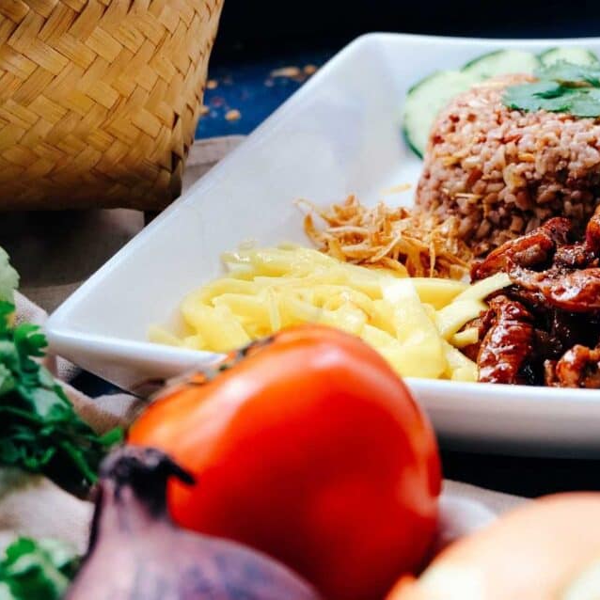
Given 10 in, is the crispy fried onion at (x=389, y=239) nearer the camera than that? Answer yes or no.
No
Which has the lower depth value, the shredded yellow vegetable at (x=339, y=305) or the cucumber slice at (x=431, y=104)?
That's the shredded yellow vegetable.
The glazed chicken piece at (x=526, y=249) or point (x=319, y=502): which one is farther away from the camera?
The glazed chicken piece at (x=526, y=249) lies farther out.
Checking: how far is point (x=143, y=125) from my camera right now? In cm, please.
Its depth is about 51.0 cm.
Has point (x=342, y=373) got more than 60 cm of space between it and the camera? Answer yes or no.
No
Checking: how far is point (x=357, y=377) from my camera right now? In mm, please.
It's 338 mm away.
